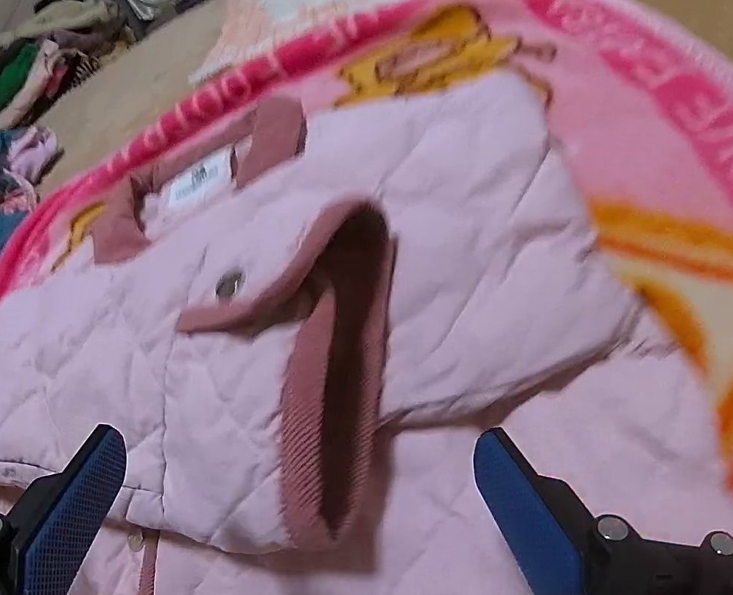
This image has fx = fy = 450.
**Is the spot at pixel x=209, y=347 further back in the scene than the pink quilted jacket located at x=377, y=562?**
Yes

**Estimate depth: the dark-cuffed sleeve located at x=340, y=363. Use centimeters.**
16.6 centimeters

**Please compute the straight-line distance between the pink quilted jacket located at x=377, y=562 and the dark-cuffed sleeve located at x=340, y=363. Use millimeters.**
81 millimeters

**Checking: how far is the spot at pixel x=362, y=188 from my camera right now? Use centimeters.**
23.7 centimeters

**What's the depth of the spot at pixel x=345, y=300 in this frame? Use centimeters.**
17.6 centimeters

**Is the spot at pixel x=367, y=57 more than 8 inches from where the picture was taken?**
Yes

